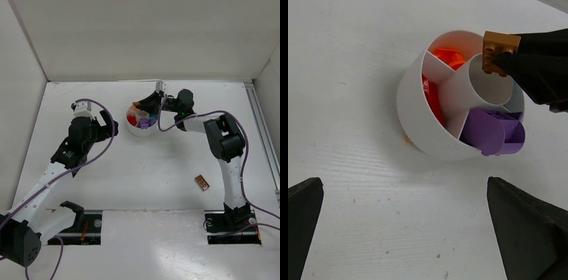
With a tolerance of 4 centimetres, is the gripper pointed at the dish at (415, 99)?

No.

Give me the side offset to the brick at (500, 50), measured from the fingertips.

The side-to-side move that centers the gripper on the brick at (500, 50) is 8.7 centimetres to the right.

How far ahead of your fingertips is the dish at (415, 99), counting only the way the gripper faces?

Moving straight along its axis, the tool tip reaches the level of the dish at (415, 99) after 15.4 centimetres.

